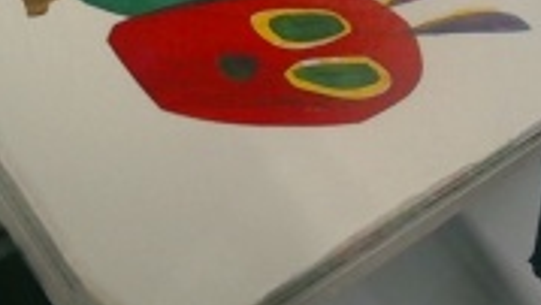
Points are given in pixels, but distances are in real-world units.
How far from the spot at <340, 255> is the spot at <412, 140>? Tell me briefly.
Answer: ~2.1 cm
Between the spot at <134, 155> and the spot at <379, 158>, how far is it? Tell me briefly.
Answer: Just about 3.1 cm.
What's the distance to the spot at <291, 215> from the camera position? Tell me briefly.
Answer: About 7.7 cm from the camera.
Can you tell how far the spot at <134, 155> is from the camera? Tell me briefly.
Answer: The depth is 7.9 cm.
